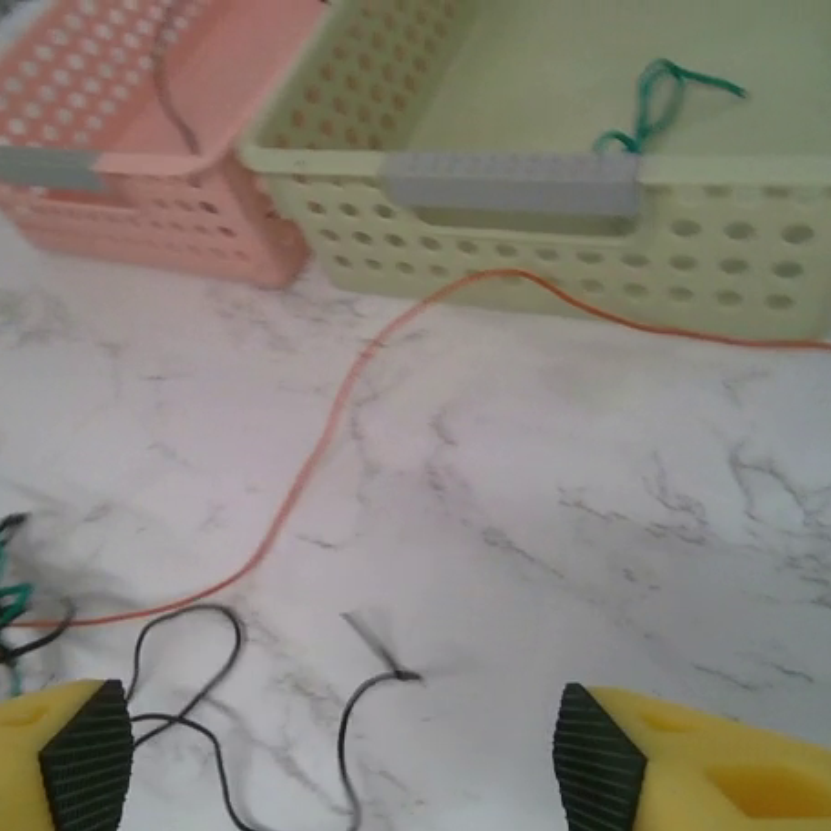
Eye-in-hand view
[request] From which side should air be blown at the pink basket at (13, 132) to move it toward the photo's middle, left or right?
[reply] Left.
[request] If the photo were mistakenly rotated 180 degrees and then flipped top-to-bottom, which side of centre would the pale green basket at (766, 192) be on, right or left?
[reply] Left.
